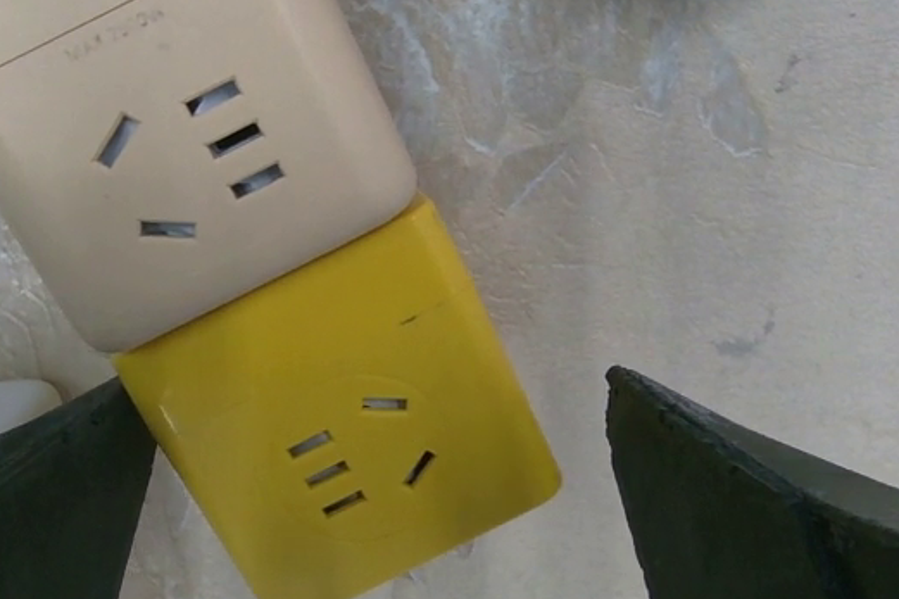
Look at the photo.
> From the camera's view, to catch the yellow plastic cube socket before it topples sideways into the beige plastic cube adapter, put the support on its right or left side? Answer in JSON.
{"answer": "left"}
> Which side of the yellow plastic cube socket, left or right from the camera's view, can a gripper come in from sideways with no risk of bumping the beige plastic cube adapter? Answer in JSON.
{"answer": "right"}
> If this photo were flipped upside down, would the beige plastic cube adapter appear below the yellow plastic cube socket? Answer in JSON.
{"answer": "yes"}
